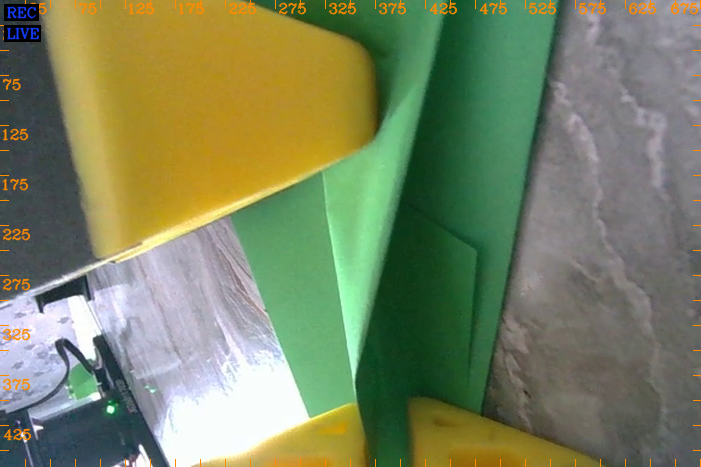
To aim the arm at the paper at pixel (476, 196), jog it 1.2 cm to the right and 4.8 cm up.
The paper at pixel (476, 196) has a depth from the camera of 7.0 cm.
